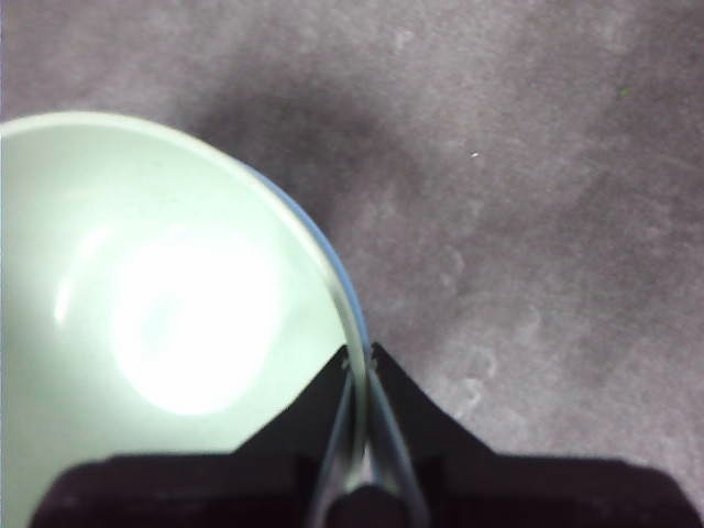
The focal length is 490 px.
Am I right that the spot at pixel (307, 310) is closer to the camera than the spot at pixel (344, 167), or not?
a) Yes
b) No
a)
how far is the spot at pixel (593, 224) from the pale green bowl at pixel (166, 308) in real life
a) 15 cm
b) 21 cm
a)
Which is farther away in this picture, the spot at pixel (254, 35) or the spot at pixel (32, 200)?
a) the spot at pixel (32, 200)
b) the spot at pixel (254, 35)
b)
For this image, is the pale green bowl at pixel (166, 308) less than 7 cm away from the camera?
a) Yes
b) No
b)
Find the distance between the spot at pixel (344, 167) and the spot at pixel (168, 440).
a) 11 cm
b) 24 cm
a)
